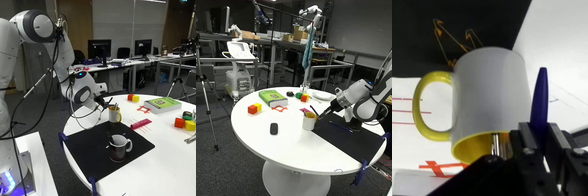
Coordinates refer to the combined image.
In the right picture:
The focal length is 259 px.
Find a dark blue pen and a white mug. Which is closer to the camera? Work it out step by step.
Dark blue pen: pixel (539, 95), depth ≈ 16.1 cm
White mug: pixel (493, 89), depth ≈ 23.1 cm
Depths: 16.1 < 23.1
Answer: dark blue pen
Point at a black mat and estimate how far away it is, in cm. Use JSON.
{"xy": [392, 17], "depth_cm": 22.4}
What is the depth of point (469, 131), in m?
0.22
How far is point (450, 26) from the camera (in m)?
0.24
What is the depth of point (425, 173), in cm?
55.2
